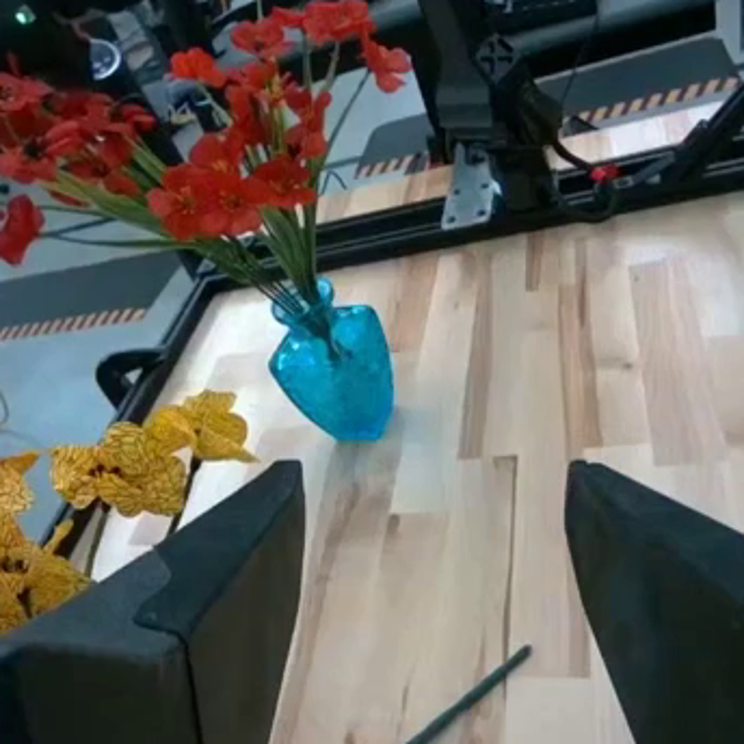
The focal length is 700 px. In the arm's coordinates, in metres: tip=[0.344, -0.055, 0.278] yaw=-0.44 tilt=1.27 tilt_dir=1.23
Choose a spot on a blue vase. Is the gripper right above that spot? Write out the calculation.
Blue vase: at (331, 360)
Where the gripper would land: below the image
Error right in the image ~ -0.106 m
Error up in the image ~ 0.324 m
Image right, in the arm's axes = (cos(yaw), sin(yaw)) = (cos(-0.44), sin(-0.44)) = (0.905, -0.426)
Image up, in the arm's axes = (-sin(yaw), cos(yaw)) = (0.426, 0.905)
Move = error right * image right + error up * image up = -0.106 * (0.905, -0.426) + 0.324 * (0.426, 0.905) = (0.042, 0.338) m
Target = tip + move = (0.344, -0.055) + (0.042, 0.338) = (0.386, 0.283) m
Distance to move = sqrt(0.042**2 + 0.338**2) = 0.341 m
Lined up (within 0.02 m)? 0.341 >= 0.02, so no
